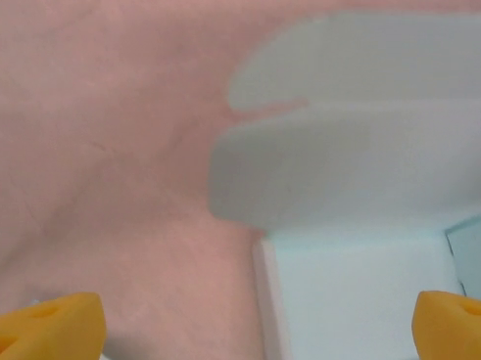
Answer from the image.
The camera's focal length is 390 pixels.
1. Where along the depth axis is the box located at column 435, row 121, counting from the camera in mm?
164
2. Report the horizontal and vertical correction that brings the gripper in line with the box located at column 435, row 121. I need it in mm. Count right and down as positive.
77, -18
